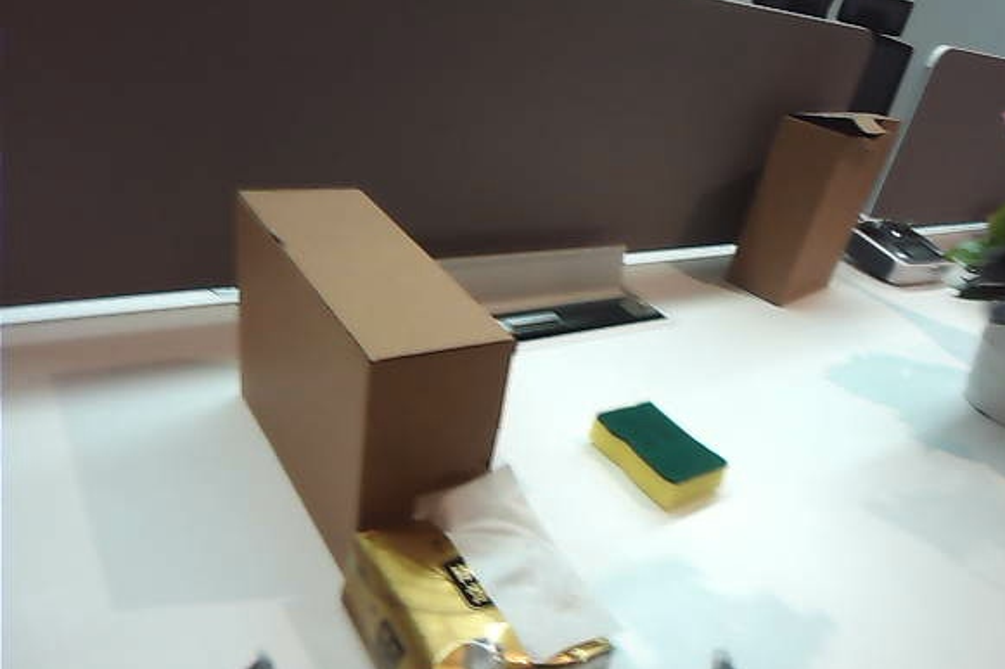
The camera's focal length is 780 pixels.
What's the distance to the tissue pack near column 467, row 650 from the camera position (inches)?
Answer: 15.8 in
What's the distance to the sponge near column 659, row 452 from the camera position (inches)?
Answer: 26.0 in
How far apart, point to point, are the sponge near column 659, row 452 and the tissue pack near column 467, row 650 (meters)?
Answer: 0.298 m
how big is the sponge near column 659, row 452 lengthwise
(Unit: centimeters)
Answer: 11.8 cm
